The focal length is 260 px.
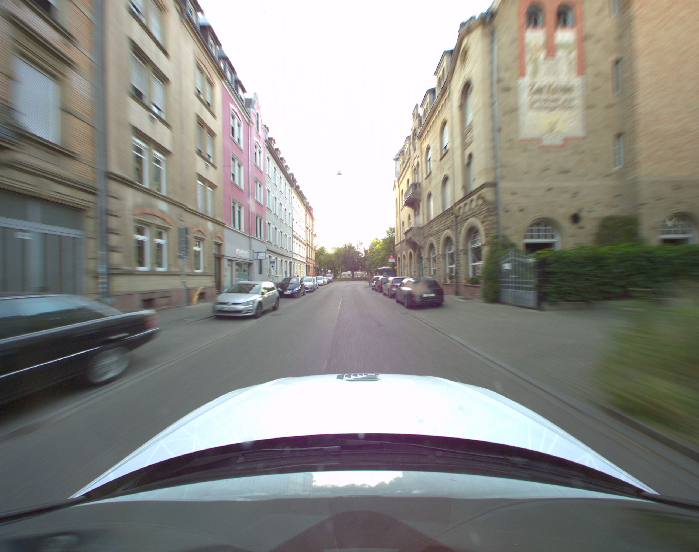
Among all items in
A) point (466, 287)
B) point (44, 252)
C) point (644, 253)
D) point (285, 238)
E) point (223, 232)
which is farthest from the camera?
point (285, 238)

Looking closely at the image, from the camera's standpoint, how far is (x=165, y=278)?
466 inches

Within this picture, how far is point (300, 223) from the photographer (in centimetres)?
4794

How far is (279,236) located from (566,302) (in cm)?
2946

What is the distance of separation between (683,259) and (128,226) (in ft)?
64.7

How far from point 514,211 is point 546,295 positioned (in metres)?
4.78

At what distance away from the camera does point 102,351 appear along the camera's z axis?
12.8 feet

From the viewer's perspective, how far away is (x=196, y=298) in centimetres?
1429

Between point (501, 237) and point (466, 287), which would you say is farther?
point (466, 287)

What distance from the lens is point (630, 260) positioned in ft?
28.8

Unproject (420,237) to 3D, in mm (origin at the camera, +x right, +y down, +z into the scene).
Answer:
(5619, -3076, 22252)

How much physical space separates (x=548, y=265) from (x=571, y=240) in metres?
4.92

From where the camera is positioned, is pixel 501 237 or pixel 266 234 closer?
pixel 501 237

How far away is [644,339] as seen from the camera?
12.2ft

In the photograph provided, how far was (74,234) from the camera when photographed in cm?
828

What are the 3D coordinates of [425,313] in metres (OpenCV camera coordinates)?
(2.95, 1.58, 10.85)

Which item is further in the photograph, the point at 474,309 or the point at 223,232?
the point at 223,232

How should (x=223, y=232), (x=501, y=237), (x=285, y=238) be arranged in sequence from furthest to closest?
(x=285, y=238) → (x=223, y=232) → (x=501, y=237)

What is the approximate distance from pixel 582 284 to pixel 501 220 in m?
4.27

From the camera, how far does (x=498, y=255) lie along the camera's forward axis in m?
11.6

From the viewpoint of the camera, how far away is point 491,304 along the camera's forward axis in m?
11.3

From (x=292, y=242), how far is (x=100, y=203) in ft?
102

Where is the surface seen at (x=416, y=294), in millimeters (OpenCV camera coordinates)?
(2801, 907, 11832)
